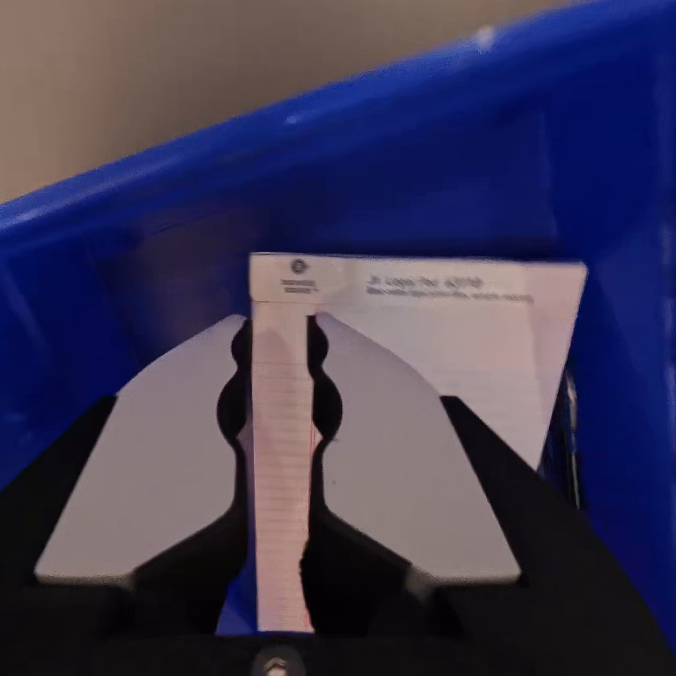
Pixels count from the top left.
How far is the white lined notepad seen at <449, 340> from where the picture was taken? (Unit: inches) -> 7.6
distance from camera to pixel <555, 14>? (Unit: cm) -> 8.4
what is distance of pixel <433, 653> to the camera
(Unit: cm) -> 5.1
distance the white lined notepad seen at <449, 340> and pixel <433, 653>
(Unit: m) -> 0.149
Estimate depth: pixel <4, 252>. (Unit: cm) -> 11.2
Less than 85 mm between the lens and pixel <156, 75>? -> no
